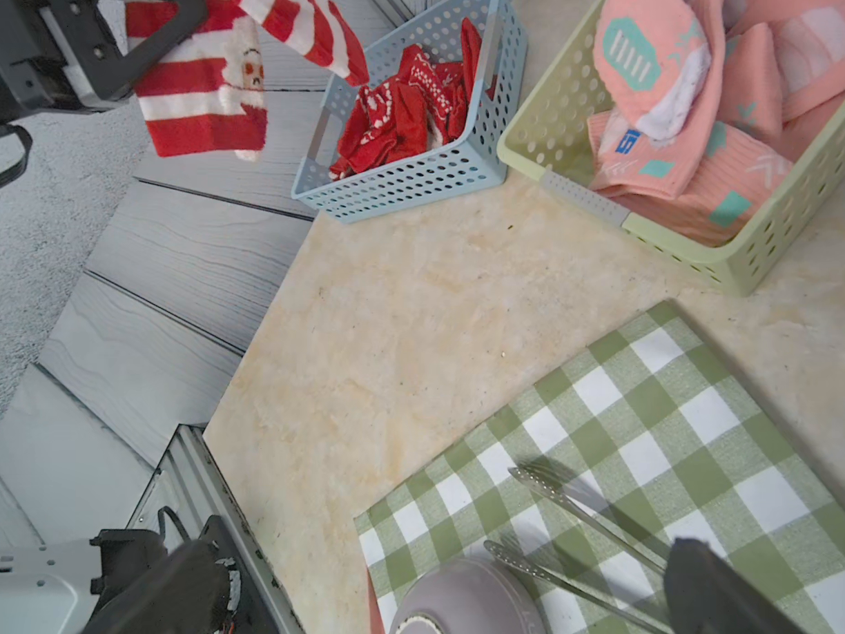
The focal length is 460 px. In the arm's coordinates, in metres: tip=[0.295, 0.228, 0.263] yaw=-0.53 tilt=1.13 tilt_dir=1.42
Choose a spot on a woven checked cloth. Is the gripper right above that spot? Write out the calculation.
Woven checked cloth: pixel (641, 423)
Spot straight below the gripper: (711, 571)
Error right in the image ≈ -0.019 m
Error up in the image ≈ 0.077 m
Image right, in the arm's axes = (cos(yaw), sin(yaw)) = (cos(-0.53), sin(-0.53)) = (0.863, -0.506)
Image up, in the arm's axes = (-sin(yaw), cos(yaw)) = (0.506, 0.863)
Move = error right × image right + error up × image up = -0.019 × (0.863, -0.506) + 0.077 × (0.506, 0.863) = (0.023, 0.076) m
New position = tip + move = (0.295, 0.228) + (0.023, 0.076) = (0.318, 0.304) m
Distance to move = √(0.023² + 0.076²) = 0.079 m
Lined up (within 0.02 m)? 0.079 ≥ 0.02, so no
